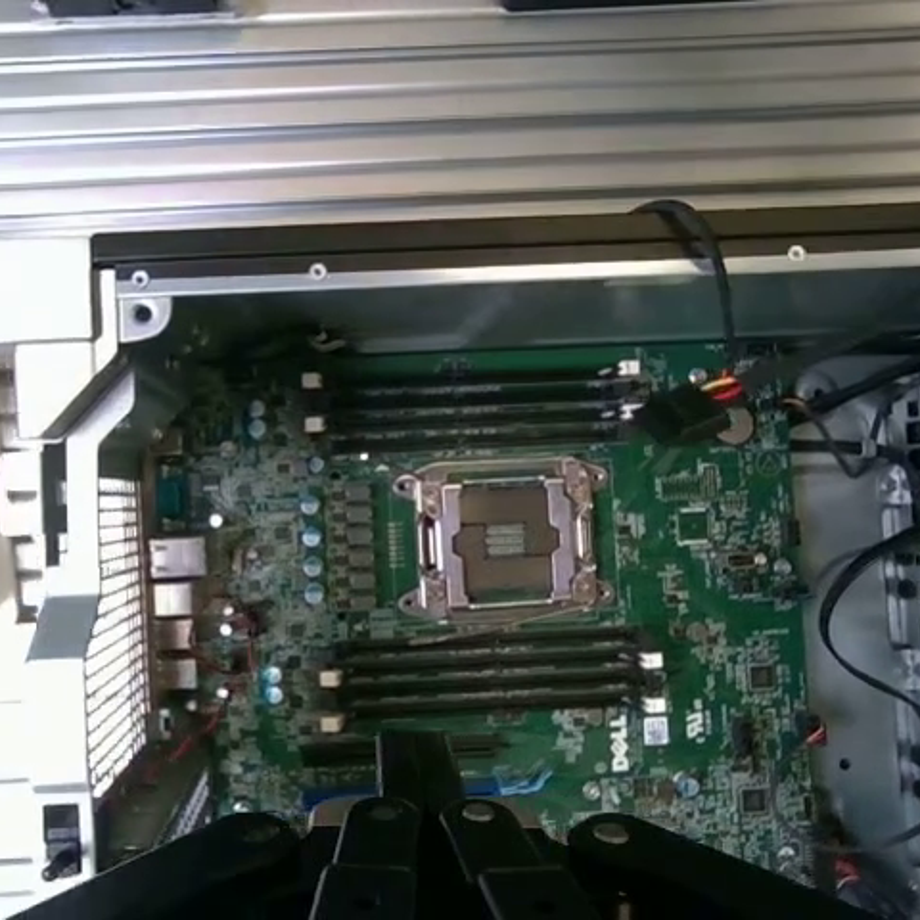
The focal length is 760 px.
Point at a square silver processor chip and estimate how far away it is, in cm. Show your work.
Pixel: (505, 526)
Edges: (419, 543), (591, 535)
Size in pixels = √((591 - 419)² + (543 - 535)²) = 172 px
Real size ≈ 8.3 cm
Distance from the camera = focal length · real size / size in pixels = 760 · 8.3 / 172 = 36.7 cm
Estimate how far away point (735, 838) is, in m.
0.359
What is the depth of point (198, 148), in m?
0.389
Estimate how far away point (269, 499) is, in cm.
36.4
